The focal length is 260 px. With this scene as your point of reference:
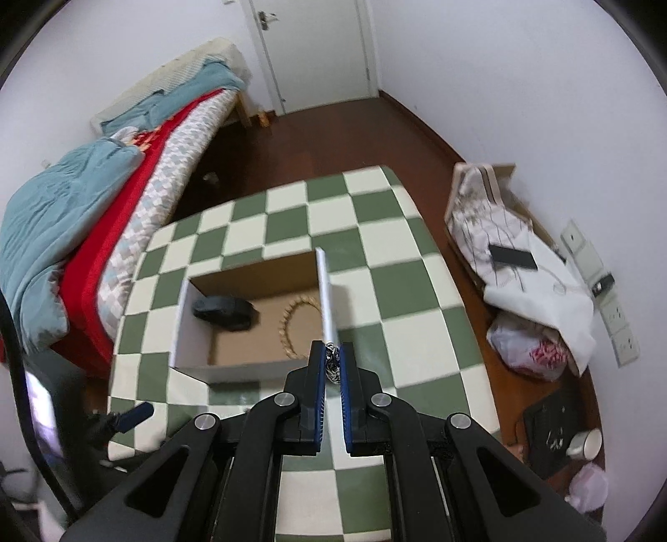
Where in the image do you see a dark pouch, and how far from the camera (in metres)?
(223, 311), 0.290 metres

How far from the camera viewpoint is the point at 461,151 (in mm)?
1036

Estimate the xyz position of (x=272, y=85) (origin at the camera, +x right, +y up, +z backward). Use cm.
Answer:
(-50.2, 167.5, -166.2)

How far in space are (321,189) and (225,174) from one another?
52.02 inches

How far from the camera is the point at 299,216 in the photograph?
0.424 meters

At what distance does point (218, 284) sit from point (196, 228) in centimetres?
23.3

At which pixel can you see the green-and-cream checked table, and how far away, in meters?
[375, 259], 0.349 meters

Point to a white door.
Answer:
[317,50]

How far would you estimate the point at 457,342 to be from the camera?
0.268m

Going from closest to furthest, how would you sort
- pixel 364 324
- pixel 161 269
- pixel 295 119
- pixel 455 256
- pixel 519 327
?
pixel 364 324
pixel 161 269
pixel 519 327
pixel 455 256
pixel 295 119

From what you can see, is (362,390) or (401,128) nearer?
(362,390)

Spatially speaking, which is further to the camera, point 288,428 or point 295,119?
point 295,119

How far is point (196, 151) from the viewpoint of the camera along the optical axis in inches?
33.10

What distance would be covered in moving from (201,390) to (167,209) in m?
0.593

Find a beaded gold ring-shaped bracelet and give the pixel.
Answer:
(292, 329)

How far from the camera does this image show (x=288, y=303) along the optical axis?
33.3 cm

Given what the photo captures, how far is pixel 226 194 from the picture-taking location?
1.322 m

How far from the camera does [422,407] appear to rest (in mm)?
236

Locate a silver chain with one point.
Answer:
(332,367)

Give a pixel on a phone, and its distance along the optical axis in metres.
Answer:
[513,257], 0.575 metres

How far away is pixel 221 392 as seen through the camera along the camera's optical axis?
279 millimetres

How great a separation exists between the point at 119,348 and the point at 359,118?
195.1 cm

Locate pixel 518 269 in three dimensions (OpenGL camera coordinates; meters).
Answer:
(0.496, 0.038, -0.554)
